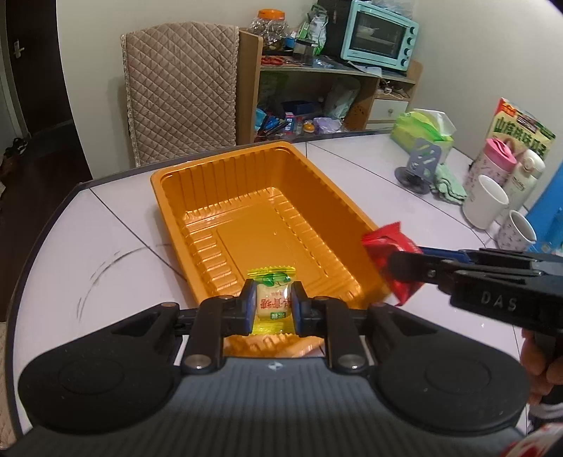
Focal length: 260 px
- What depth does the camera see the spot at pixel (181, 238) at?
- around 252 mm
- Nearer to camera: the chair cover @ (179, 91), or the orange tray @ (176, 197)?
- the orange tray
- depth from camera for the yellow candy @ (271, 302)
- around 143 mm
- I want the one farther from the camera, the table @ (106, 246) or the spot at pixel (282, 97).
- the spot at pixel (282, 97)
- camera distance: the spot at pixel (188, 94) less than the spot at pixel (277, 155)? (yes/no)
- no
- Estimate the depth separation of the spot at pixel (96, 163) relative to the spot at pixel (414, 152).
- around 669 mm
